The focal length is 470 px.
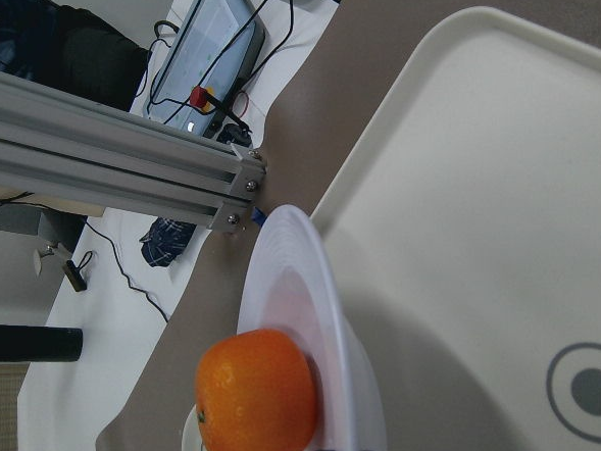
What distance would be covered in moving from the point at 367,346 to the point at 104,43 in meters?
1.099

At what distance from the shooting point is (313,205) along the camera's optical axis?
12.77 inches

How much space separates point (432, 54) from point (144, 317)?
0.670 meters

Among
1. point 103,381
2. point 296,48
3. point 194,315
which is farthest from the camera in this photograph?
point 103,381

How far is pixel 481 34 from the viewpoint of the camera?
0.242 metres

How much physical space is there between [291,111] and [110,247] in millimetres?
727

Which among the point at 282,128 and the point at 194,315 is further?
the point at 194,315

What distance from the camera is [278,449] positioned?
179 mm

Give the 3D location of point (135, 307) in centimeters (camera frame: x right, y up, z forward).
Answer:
(-28.6, -14.2, 82.2)

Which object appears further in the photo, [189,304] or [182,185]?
[189,304]

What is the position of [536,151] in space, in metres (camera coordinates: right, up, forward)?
(0.106, 0.033, 0.210)

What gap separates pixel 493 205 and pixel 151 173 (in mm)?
232

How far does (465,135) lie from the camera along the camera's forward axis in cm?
24.0

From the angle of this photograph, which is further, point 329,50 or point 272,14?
point 272,14

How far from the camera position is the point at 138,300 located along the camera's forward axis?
0.815 meters

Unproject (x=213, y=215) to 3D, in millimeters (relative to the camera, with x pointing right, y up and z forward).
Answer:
(-70, 8, 384)

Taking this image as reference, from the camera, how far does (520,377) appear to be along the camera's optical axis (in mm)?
197

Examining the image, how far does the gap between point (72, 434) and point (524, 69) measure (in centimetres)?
104.7

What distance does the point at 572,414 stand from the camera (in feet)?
0.589

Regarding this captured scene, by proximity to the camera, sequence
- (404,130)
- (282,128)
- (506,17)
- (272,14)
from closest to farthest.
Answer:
(506,17), (404,130), (282,128), (272,14)

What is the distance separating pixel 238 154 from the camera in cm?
37.2

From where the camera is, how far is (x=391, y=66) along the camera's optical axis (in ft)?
0.950

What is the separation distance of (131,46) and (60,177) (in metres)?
0.909
